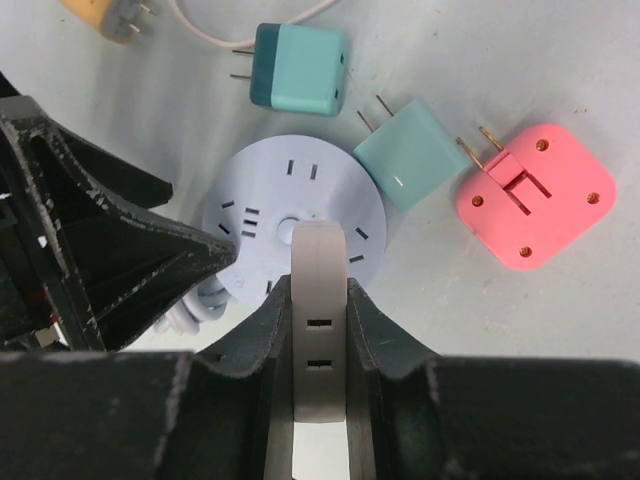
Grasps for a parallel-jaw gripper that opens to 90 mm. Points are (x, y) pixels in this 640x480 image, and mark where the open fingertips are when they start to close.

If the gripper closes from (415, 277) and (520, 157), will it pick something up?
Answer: No

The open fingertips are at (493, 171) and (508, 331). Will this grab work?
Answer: No

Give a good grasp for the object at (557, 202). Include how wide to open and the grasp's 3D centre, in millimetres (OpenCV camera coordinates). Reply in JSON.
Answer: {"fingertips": [[497, 277], [535, 108]], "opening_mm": 90, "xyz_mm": [101, -24, 206]}

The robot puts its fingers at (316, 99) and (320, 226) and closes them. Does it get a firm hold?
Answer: No

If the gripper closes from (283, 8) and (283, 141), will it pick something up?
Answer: Yes

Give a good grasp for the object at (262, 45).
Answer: [[245, 70], [364, 83]]

